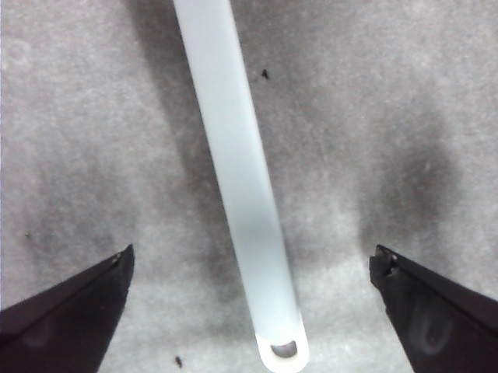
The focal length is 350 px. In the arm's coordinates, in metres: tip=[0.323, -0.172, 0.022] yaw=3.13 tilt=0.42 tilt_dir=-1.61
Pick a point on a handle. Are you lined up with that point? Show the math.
Handle: pixel (237, 187)
Going straight down, the gripper lands at: (254, 258)
Offset right in the image ≈ -0.005 m
Offset up in the image ≈ 0.027 m
Image right, in the arm's axes = (cos(yaw), sin(yaw)) = (cos(3.13), sin(3.13)) = (-1.000, 0.012)
Image up, in the arm's axes = (-sin(yaw), cos(yaw)) = (-0.012, -1.000)
Move = offset right × image right + offset up × image up = -0.005 × (-1.000, 0.012) + 0.027 × (-0.012, -1.000) = (0.005, -0.027) m
Target = tip + move = (0.323, -0.172) + (0.005, -0.027) = (0.328, -0.199) m
Length of the move = √(0.005² + (-0.027)²) = 0.027 m
Lined up (within 0.02 m)? 0.027 ≥ 0.02, so no
